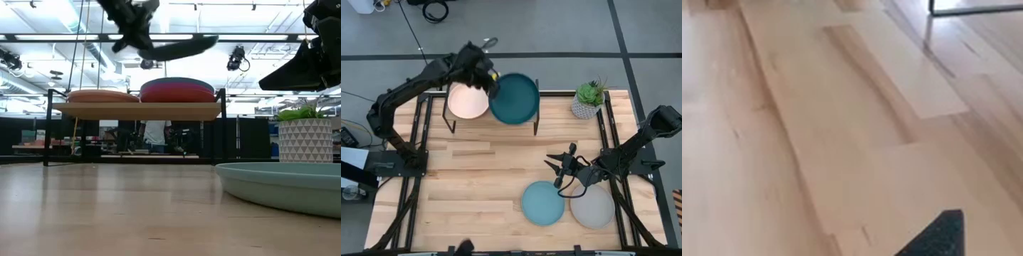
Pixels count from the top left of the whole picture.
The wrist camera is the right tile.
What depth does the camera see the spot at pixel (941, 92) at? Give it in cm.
42.7
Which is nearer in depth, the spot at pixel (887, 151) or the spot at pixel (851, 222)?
spot at pixel (851, 222)
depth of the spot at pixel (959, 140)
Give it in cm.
37.1
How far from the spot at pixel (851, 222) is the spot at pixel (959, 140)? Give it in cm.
10.9
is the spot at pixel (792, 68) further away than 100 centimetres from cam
No
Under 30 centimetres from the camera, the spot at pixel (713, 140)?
No
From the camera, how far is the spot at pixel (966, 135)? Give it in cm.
37.7
